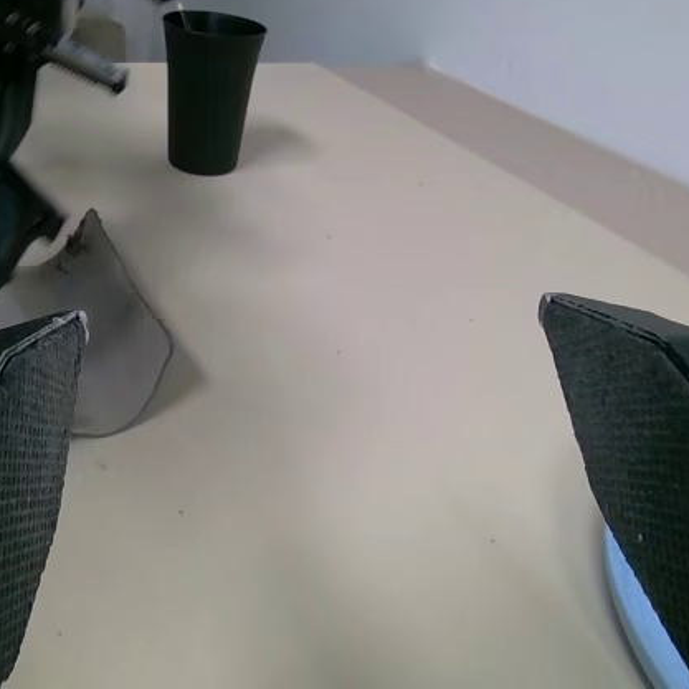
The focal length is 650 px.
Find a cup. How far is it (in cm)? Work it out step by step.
Location: (212, 109)
Edge pixels: (169, 94), (248, 94)
Size in the image = 248 - 169 = 79 px
True size ≈ 6.4 cm
Distance = focal length × true size / size in the image = 650 × 6.4 / 79 = 52.7 cm
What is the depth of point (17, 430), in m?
0.07
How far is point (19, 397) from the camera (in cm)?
7.5
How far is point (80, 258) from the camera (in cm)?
41.4
